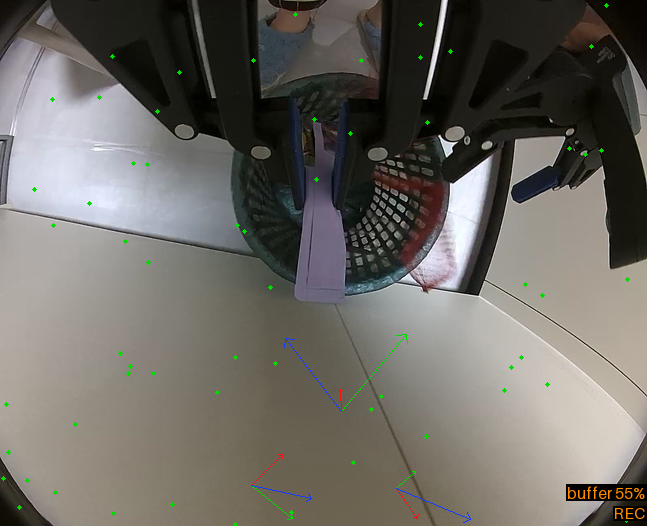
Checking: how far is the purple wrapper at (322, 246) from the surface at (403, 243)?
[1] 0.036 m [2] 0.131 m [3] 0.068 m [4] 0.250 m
4
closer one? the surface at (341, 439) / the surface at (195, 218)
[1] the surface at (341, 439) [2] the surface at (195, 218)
1
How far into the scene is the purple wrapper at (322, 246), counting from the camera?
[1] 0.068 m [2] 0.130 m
2
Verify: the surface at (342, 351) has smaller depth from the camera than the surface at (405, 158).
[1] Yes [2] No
1
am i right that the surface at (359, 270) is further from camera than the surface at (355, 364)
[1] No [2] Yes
2
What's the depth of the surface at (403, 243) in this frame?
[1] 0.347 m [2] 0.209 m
1
